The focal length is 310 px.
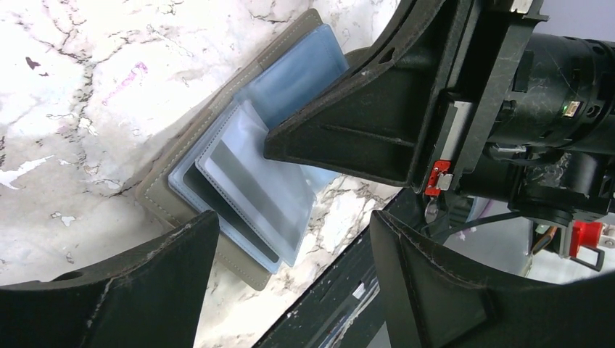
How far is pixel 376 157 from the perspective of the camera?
0.555 ft

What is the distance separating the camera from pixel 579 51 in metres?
0.14

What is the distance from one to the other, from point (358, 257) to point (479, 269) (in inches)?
8.91

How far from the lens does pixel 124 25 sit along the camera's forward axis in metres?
0.14

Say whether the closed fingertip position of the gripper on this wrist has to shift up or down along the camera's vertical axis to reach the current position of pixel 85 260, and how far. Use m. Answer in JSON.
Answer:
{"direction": "down", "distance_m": 0.020}

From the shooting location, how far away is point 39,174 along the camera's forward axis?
0.427 feet

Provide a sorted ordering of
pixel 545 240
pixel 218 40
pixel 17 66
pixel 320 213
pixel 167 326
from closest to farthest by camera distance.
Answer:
pixel 167 326
pixel 17 66
pixel 218 40
pixel 320 213
pixel 545 240

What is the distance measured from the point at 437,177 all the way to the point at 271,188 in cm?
9.1

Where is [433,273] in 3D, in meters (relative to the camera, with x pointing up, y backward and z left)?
(-0.024, -0.077, -0.030)

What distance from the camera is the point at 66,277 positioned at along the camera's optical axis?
76 mm

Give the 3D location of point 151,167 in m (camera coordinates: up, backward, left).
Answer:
(0.005, -0.159, 0.081)

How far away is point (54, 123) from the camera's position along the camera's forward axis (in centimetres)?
13.0

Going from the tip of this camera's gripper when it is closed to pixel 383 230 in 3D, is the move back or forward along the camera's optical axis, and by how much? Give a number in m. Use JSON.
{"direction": "back", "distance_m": 0.025}

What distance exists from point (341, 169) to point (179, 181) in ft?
0.27

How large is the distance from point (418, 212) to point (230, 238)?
0.26m

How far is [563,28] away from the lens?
48.2cm

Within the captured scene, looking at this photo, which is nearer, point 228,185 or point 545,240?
point 228,185

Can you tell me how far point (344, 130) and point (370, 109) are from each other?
17mm

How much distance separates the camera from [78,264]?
5.73 inches

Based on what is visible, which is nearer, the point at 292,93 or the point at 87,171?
the point at 87,171

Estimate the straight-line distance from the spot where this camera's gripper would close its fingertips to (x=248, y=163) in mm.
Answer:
43

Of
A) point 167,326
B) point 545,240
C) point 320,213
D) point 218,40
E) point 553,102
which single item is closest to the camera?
point 167,326

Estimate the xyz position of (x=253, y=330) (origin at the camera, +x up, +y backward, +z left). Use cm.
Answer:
(-11.1, -22.6, 4.1)

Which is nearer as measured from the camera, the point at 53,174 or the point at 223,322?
the point at 53,174

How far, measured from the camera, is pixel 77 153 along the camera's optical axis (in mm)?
138

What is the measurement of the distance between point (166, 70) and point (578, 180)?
0.35 metres

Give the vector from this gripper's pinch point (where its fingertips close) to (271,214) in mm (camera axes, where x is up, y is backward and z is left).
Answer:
(-2, -34, 15)
